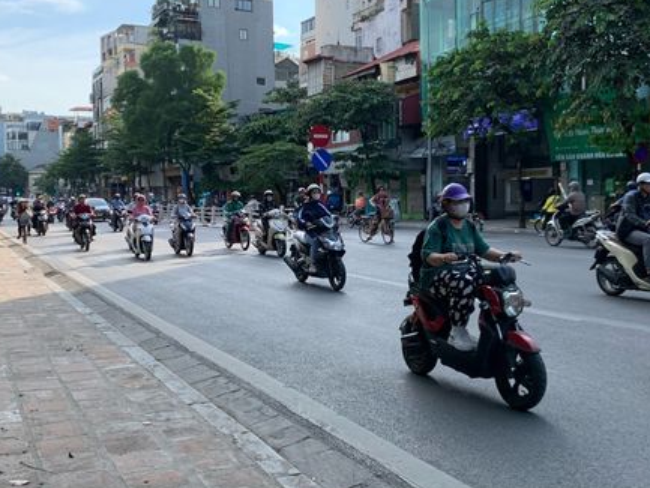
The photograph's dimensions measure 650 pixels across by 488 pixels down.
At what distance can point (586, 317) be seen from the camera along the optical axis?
9.05m

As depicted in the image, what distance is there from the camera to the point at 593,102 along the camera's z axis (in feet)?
74.0

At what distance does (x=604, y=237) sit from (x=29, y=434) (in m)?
8.32

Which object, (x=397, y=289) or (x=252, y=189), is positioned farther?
(x=252, y=189)

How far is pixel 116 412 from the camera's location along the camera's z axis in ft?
17.8

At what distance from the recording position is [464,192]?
585cm

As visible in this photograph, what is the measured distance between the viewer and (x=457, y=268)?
19.1 ft

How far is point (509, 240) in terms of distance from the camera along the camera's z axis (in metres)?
22.7

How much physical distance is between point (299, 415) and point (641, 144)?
22.5 metres

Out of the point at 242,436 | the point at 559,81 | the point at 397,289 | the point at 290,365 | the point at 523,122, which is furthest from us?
the point at 523,122

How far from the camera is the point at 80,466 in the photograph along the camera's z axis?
4.35 meters

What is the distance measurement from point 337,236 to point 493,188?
2627 centimetres

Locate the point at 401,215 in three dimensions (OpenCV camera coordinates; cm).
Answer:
(413, -154, 4150)

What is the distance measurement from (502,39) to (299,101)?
75.7ft

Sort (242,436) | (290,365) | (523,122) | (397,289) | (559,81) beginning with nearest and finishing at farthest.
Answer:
(242,436) < (290,365) < (397,289) < (559,81) < (523,122)

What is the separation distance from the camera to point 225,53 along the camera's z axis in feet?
237

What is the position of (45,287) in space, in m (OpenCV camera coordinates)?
(-4.64, 0.72, 13.02)

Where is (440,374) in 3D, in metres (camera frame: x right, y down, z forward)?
(0.98, 1.11, 6.58)

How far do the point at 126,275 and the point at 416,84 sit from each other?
29.0 m

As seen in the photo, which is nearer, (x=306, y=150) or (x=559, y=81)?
(x=559, y=81)

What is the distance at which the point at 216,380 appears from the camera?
6.60 m

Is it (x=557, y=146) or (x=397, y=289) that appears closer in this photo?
(x=397, y=289)

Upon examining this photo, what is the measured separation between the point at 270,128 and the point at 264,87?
2640cm
